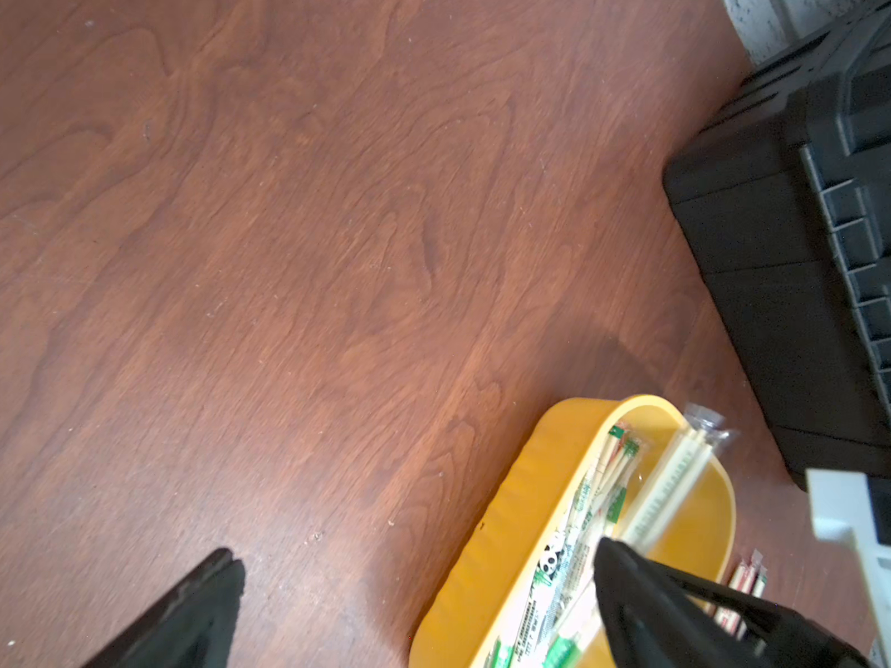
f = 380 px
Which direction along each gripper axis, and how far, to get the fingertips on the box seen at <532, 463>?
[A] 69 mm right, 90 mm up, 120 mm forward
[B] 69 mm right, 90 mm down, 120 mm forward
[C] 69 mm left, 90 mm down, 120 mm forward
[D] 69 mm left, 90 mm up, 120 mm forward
B

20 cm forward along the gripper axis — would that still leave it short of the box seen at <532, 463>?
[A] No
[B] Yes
A

